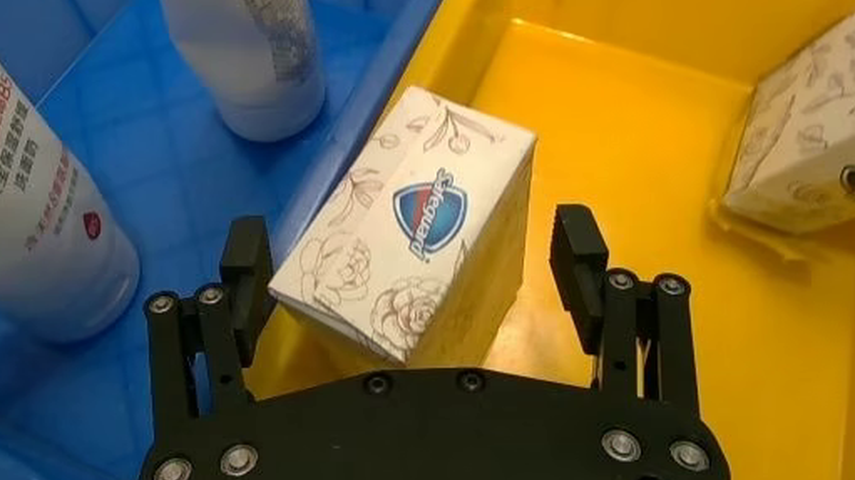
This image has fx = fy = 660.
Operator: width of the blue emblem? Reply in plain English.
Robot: Best guess: 1.4 cm.
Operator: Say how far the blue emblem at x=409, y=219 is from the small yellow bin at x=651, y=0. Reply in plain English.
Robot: The distance is about 18.6 cm.
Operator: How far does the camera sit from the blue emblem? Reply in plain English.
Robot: 12.9 cm from the camera.
